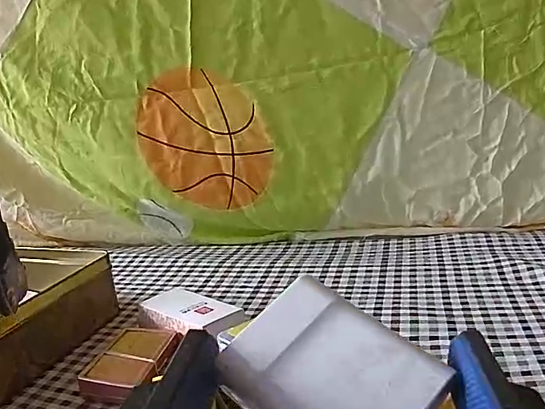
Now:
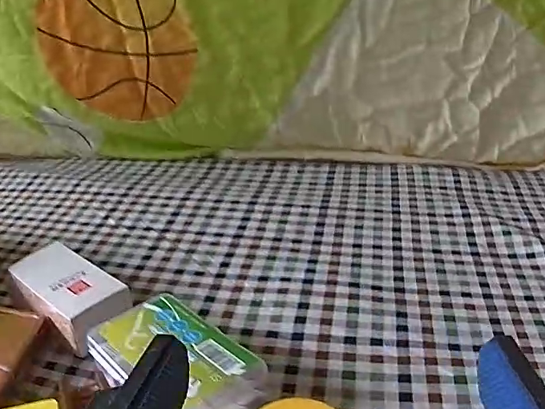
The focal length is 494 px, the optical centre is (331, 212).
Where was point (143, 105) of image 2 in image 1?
[229, 196]
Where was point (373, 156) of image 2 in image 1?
[419, 230]
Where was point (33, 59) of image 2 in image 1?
[134, 158]
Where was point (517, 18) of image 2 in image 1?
[522, 103]
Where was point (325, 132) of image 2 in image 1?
[380, 213]
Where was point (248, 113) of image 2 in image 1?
[318, 199]
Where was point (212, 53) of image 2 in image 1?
[286, 151]
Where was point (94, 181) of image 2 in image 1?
[189, 259]
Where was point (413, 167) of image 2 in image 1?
[453, 235]
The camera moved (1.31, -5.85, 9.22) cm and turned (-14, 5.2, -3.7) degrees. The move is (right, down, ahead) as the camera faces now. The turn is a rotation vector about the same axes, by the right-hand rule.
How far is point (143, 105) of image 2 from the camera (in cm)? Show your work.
Match in image 1: (229, 196)
Lens distortion: too large to triangulate
Depth ≈ 40.4 cm
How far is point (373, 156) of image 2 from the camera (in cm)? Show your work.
Match in image 1: (419, 230)
Lens distortion: small
Without the rotation = (419, 230) rotated by (14, -5.2, 3.7) degrees = (377, 113)
Parallax in y = 113 - 156 = -43 px
Pixels from centre = 113 - 212 = -99 px
Depth = (focal length * move down - pixels from centre * move ahead) / parallax = (494 * (-5.85) - (-99) * 9.22) / (-43) = (-2889.9 - (-912.78)) / (-43) = -1977.12 / (-43) = 46.0 cm
